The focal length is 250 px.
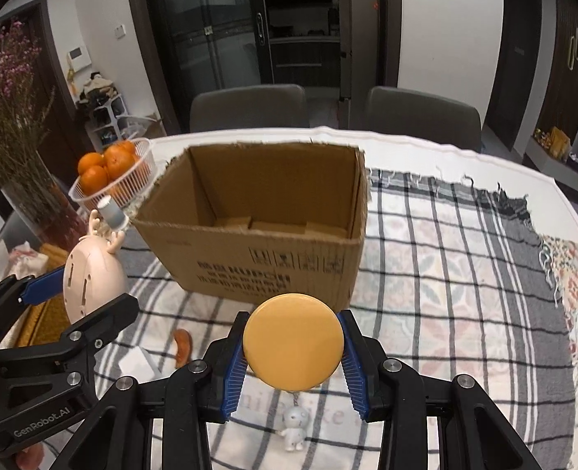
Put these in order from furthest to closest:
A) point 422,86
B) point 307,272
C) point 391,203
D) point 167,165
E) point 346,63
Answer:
point 346,63 > point 422,86 > point 167,165 > point 391,203 > point 307,272

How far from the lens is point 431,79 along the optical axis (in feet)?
3.41

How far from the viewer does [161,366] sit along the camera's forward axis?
269 mm

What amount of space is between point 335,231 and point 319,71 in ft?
10.59

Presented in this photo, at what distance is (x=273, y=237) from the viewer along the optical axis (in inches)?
7.76

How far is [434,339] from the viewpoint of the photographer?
26.1 centimetres

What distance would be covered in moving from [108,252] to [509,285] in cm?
49.3

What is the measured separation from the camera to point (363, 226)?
0.641 feet

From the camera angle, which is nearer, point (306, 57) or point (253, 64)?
point (253, 64)

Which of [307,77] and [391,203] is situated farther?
[307,77]

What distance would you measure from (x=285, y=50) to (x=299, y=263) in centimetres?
341.6

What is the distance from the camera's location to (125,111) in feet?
4.84

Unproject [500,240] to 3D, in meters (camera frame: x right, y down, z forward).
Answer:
(0.388, 0.003, 0.347)

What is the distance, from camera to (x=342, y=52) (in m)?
1.26

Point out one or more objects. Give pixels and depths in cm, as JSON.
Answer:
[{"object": "open cardboard box", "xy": [265, 261], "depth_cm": 22.6}, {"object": "mustard-yellow lid", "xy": [293, 341], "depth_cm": 8.9}]

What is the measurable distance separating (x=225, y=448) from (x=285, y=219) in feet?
1.07

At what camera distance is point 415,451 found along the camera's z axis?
1.45 inches

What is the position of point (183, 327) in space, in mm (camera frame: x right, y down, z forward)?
(-143, 123, 305)
